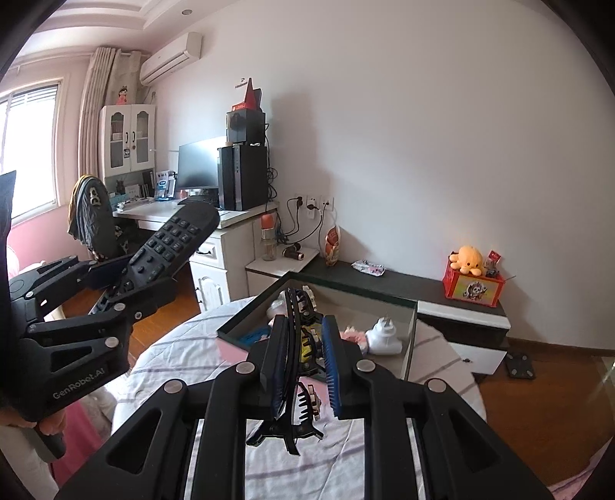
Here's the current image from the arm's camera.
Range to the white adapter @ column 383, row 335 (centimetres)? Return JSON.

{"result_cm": 34.5}

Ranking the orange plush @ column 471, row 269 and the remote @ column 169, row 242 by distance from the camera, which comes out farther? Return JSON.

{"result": "orange plush"}

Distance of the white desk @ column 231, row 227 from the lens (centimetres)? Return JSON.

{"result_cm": 117.0}

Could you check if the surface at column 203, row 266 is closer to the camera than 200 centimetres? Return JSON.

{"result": true}

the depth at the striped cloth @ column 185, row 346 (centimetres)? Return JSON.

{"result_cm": 36.0}

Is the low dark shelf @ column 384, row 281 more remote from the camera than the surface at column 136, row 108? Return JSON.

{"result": false}

